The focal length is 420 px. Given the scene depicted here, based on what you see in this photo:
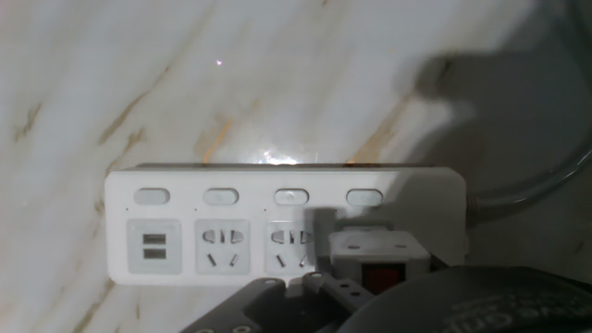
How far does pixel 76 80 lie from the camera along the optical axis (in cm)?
28.6

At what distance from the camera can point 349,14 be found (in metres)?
0.265

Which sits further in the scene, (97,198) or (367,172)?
(97,198)

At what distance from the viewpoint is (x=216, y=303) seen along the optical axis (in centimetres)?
28.8

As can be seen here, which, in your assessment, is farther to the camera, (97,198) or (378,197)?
(97,198)

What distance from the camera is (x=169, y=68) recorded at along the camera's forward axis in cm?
27.9

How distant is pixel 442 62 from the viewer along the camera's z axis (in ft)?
0.857

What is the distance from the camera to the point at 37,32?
0.287m

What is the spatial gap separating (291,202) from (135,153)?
0.119 meters

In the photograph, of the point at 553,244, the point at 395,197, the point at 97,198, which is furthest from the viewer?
the point at 97,198

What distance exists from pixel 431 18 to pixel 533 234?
0.149 meters

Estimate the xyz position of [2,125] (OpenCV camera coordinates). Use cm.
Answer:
(-21.0, -3.0, 29.4)

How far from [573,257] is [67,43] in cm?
35.8

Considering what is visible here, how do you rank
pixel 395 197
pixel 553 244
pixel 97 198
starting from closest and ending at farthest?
pixel 395 197 → pixel 553 244 → pixel 97 198

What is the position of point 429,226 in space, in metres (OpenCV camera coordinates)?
(0.073, 0.033, 0.239)

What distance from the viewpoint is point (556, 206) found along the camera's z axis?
0.856 ft

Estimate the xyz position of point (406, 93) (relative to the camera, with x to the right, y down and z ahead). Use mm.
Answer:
(66, -47, 265)

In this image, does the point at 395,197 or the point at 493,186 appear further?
the point at 493,186

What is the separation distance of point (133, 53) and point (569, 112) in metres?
0.280

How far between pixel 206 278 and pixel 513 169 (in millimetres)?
201

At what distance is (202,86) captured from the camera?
0.911 ft

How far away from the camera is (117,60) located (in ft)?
0.927

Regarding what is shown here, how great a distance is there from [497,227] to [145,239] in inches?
8.59
